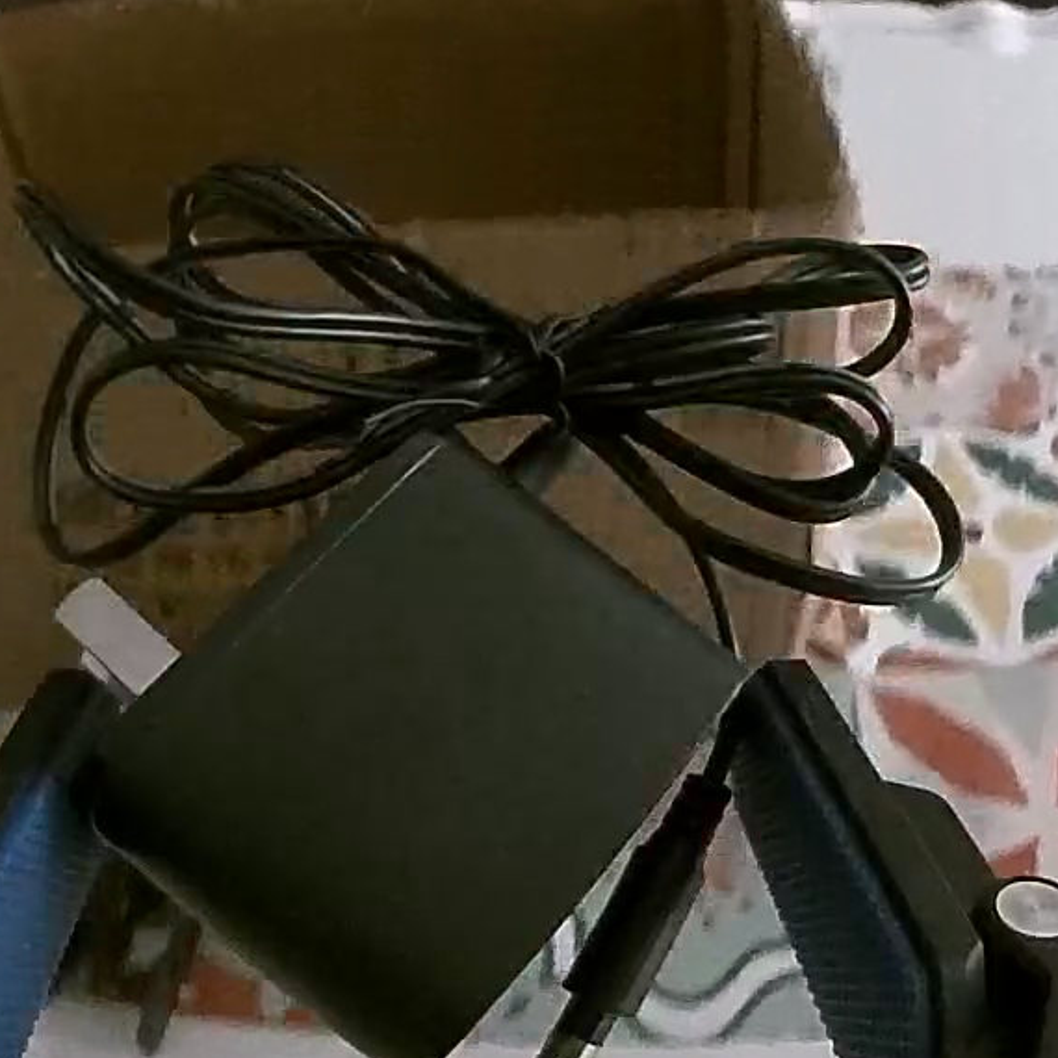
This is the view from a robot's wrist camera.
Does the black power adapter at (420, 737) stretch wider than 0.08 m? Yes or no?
no
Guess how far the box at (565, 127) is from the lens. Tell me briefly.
The camera is 0.321 m from the box at (565, 127).
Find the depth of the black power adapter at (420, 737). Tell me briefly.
Estimated at 0.089 m.
